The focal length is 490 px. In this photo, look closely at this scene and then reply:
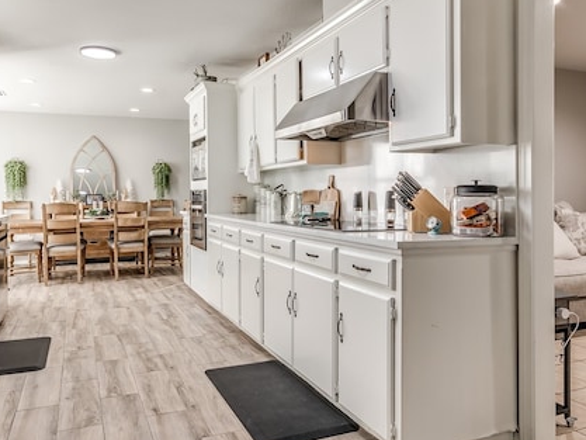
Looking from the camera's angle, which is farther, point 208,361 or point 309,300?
point 208,361

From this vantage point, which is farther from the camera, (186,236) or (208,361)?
(186,236)

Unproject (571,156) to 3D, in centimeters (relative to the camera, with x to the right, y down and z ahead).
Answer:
(323, -74, 587)

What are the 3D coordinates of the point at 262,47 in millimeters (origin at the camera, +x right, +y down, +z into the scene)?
(-300, -1652, 4599)

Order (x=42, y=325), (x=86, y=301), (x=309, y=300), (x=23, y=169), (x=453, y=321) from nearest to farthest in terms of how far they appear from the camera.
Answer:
(x=453, y=321)
(x=309, y=300)
(x=42, y=325)
(x=86, y=301)
(x=23, y=169)

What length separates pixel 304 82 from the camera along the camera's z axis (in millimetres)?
3428

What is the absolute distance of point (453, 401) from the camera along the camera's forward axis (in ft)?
6.82

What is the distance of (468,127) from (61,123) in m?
7.46

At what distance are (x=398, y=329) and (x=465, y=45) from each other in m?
1.21

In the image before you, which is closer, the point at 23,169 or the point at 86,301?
the point at 86,301

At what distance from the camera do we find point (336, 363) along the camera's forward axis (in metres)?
2.44

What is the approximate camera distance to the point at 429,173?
273cm

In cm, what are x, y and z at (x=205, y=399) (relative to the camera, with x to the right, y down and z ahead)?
(-47, 97, 263)

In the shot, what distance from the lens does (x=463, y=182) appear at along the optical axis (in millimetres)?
2486

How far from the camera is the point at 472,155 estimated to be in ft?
7.96

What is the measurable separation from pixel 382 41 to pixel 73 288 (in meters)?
4.75

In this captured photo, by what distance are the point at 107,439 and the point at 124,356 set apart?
119 centimetres

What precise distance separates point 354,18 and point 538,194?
1.39 m

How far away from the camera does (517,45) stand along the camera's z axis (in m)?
2.15

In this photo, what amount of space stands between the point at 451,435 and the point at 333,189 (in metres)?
2.01

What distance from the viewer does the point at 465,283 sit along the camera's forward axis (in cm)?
209

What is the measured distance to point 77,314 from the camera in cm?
449

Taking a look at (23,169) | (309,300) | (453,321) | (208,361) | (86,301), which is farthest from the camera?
(23,169)
